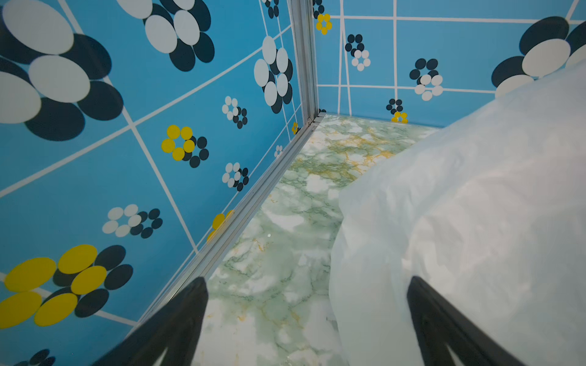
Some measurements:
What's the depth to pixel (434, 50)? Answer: 41 cm
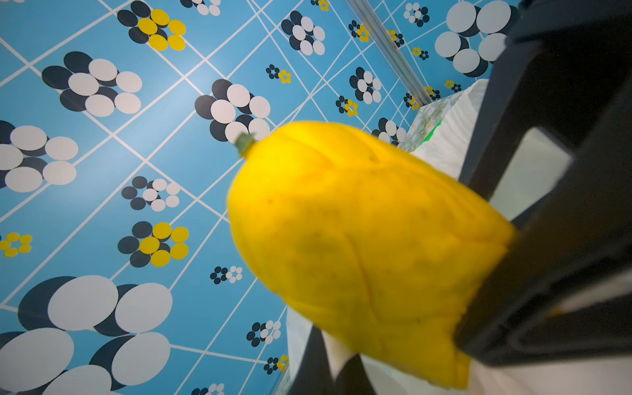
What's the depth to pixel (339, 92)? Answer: 71 cm
